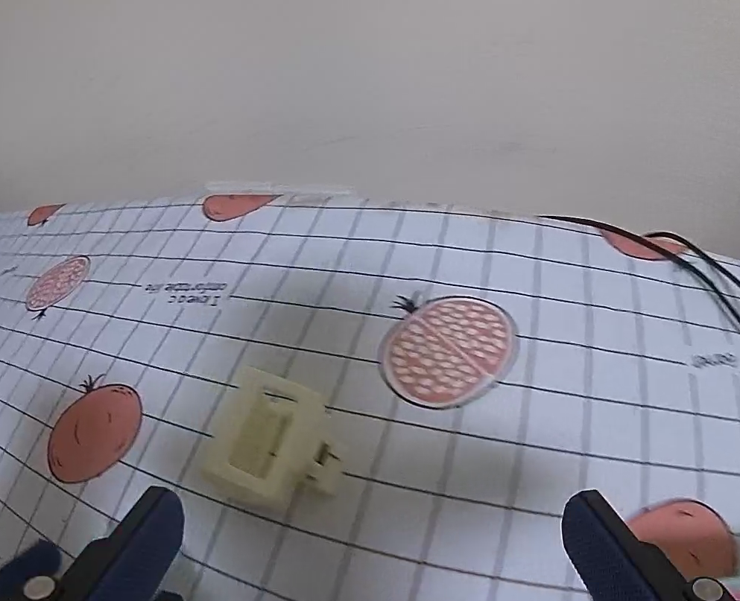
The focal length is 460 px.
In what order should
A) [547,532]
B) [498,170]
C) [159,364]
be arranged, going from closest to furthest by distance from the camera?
[547,532]
[159,364]
[498,170]

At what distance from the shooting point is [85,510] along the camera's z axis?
0.170 metres

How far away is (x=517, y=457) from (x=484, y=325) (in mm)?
69

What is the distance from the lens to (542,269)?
231mm

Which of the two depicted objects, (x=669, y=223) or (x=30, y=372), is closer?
(x=30, y=372)

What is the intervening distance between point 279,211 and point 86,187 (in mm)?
204

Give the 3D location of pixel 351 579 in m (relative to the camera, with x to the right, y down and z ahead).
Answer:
(-0.007, 0.098, 0.141)

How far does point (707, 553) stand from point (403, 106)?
0.285 metres

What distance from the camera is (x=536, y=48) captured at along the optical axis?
0.780 feet

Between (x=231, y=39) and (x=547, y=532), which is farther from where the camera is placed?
(x=231, y=39)

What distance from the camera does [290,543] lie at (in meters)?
0.153

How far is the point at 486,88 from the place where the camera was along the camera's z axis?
0.853 ft

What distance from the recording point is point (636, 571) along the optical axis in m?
0.062

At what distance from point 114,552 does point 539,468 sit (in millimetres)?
148

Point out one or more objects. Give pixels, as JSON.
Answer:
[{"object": "cream hair clip", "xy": [272, 447]}]

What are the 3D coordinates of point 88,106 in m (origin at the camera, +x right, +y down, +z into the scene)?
(-0.212, -0.154, 0.280)

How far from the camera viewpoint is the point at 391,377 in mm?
200

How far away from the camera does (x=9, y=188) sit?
343mm
